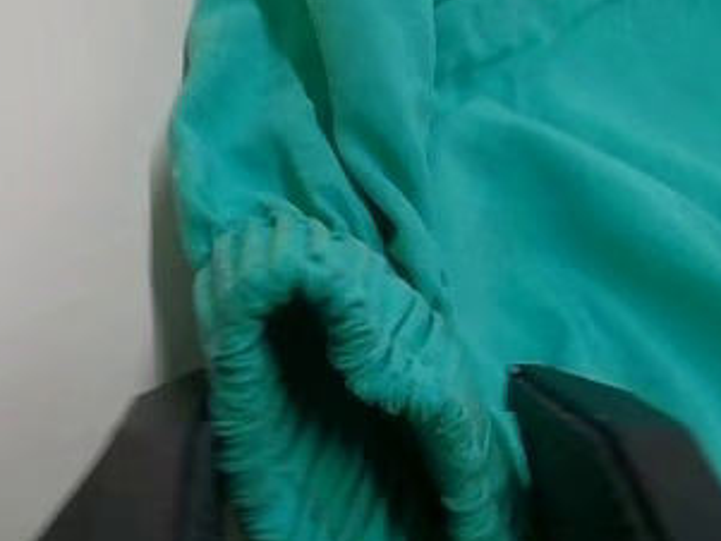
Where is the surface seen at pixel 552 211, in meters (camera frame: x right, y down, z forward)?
(0.024, -0.007, 0.124)

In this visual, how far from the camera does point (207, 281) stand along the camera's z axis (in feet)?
0.28

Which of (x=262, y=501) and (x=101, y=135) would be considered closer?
(x=262, y=501)

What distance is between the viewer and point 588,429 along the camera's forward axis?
0.256 ft

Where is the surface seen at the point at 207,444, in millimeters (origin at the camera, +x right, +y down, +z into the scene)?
(-12, 14, 76)

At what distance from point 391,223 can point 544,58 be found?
0.158 feet

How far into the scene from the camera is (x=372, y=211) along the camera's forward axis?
0.10 meters

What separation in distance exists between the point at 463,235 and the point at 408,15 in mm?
27

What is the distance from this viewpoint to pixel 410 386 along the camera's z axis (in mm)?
81

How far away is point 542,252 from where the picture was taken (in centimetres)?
12.2

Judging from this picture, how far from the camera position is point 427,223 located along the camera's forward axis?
0.339ft

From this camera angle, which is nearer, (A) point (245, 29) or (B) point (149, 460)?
(B) point (149, 460)

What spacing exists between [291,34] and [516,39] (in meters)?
0.04

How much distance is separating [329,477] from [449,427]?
0.01 m

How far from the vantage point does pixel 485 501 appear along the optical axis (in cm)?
8.2

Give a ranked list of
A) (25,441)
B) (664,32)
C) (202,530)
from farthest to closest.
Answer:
(664,32), (25,441), (202,530)

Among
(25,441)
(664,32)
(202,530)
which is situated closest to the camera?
(202,530)

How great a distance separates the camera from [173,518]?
0.225 feet

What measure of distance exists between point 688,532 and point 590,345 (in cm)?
5.3

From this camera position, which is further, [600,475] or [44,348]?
[44,348]

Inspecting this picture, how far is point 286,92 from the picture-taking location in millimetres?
104

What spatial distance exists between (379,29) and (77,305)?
0.04 m

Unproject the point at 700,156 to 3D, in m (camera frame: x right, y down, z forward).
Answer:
(0.048, -0.016, 0.139)
